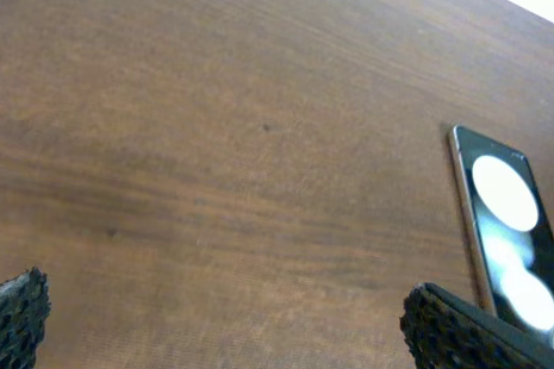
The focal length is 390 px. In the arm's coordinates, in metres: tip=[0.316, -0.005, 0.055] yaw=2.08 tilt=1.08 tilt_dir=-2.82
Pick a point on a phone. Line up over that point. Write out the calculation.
Phone: pixel (523, 286)
Where the gripper would land: (172, 343)
Error right in the picture ≈ 0.206 m
Error up in the picture ≈ 0.042 m
Picture right, in the arm's axes = (cos(yaw), sin(yaw)) = (cos(2.08), sin(2.08)) = (-0.487, 0.873)
Picture up, in the arm's axes = (-sin(yaw), cos(yaw)) = (-0.873, -0.487)
Move = error right · picture right + error up · picture up = 0.206 · (-0.487, 0.873) + 0.042 · (-0.873, -0.487) = (-0.137, 0.159) m
Goal = tip + move = (0.316, -0.005) + (-0.137, 0.159) = (0.179, 0.154) m
Length of the move = √((-0.137)² + 0.159²) = 0.210 m
Already lined up (within 0.02 m)? 0.210 ≥ 0.02, so no
